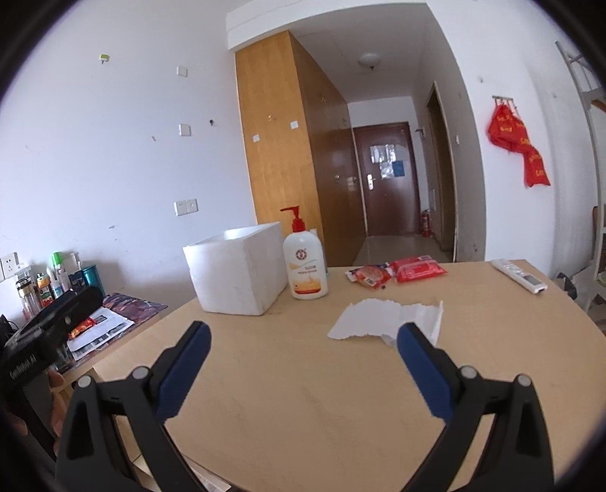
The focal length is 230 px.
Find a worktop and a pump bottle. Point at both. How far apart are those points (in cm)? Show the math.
Worktop: at (303, 379), depth ≈ 26.8 cm
Pump bottle: at (305, 265), depth ≈ 46.5 cm
Gap in the image plane ≈ 13.9 cm
Depth gap = 46.5 − 26.8 = 19.7 cm
Total distance = √(gap in the image plane² + depth gap²) = √(13.9² + 19.7²) = 24.1 cm
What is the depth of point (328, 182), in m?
2.029
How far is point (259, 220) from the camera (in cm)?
197.2
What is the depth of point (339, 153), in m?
2.532
